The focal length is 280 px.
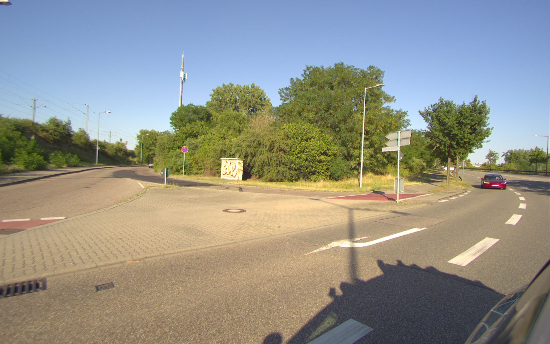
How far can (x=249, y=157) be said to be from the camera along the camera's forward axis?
26.9 meters

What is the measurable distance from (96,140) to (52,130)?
31.8 m

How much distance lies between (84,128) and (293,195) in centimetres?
6720

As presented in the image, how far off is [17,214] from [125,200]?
3.57 meters

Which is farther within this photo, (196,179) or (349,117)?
(349,117)

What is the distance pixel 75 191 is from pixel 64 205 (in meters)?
4.01

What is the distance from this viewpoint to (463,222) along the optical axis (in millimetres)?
8672

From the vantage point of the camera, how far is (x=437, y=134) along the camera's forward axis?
24.0m

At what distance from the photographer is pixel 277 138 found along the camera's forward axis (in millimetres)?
25638

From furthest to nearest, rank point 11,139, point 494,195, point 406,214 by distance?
point 11,139 > point 494,195 > point 406,214

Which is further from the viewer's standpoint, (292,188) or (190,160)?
(190,160)

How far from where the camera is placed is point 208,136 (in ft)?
114

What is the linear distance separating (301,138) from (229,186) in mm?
9432

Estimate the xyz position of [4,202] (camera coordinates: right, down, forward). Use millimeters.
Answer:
(-8511, 1031, 9057)

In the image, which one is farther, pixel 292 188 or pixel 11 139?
pixel 11 139

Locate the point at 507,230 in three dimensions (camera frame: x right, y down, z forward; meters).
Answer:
(6.31, 1.57, 7.60)

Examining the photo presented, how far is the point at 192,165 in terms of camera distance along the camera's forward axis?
33.1 metres

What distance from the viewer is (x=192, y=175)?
31367 mm

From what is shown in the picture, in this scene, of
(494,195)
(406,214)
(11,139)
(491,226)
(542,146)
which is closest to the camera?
(491,226)

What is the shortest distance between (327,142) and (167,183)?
50.0ft

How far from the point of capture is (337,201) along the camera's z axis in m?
12.8

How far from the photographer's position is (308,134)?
1048 inches

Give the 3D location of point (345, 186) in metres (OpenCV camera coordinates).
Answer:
(6.25, 1.42, 23.99)
